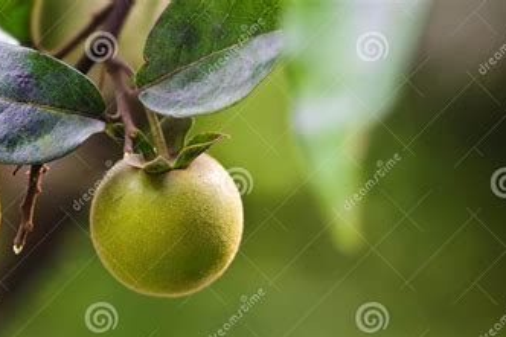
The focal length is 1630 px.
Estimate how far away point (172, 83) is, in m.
0.53
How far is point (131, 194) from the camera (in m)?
0.55
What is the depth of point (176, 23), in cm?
53.6
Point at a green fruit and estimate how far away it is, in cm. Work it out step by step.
Location: (166, 226)
Opposite edges: (92, 232), (241, 220)
Size in pixels = √((241 - 92)² + (232 - 220)²) = 149 px
Actual size ≈ 5.0 cm
Distance from the camera = focal length × actual size / size in pixels = 1630 × 5.0 / 149 = 54.7 cm
